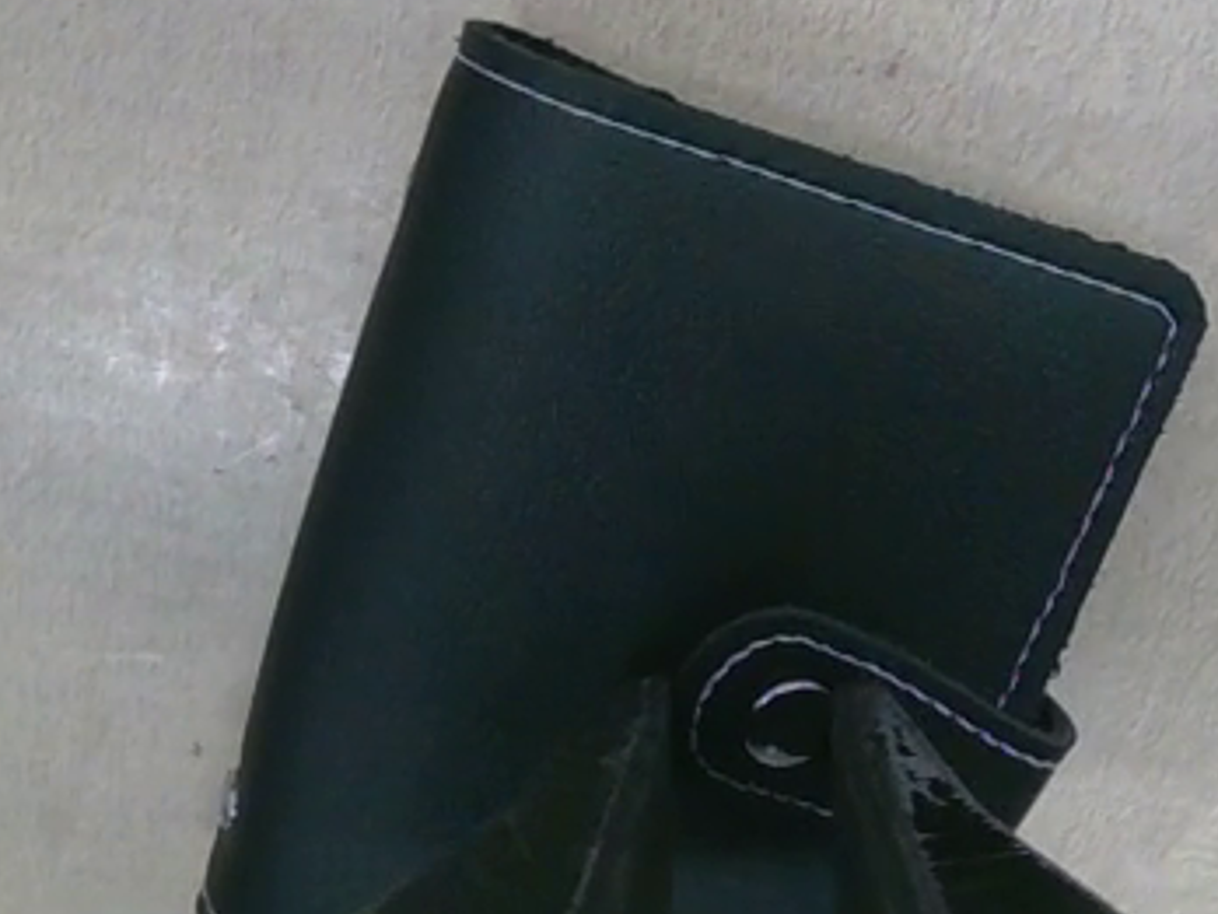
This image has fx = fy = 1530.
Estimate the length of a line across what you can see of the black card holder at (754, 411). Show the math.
Physical size ≈ 8.2 cm
Edge pixels: (322, 465), (1067, 732)
Apparent size = sqrt((1067 - 322)^2 + (732 - 465)^2) = 791 px
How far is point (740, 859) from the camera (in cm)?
15.5
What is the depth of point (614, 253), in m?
0.139
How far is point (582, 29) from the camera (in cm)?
14.8
